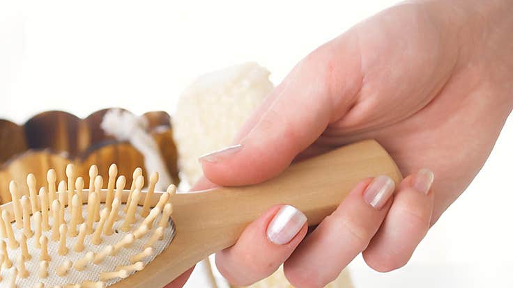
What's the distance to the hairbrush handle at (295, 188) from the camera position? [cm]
Approx. 46.6 centimeters.

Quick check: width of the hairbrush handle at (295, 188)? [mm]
Approx. 24 millimeters.

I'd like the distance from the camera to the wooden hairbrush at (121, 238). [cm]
Approx. 42.8 centimeters.

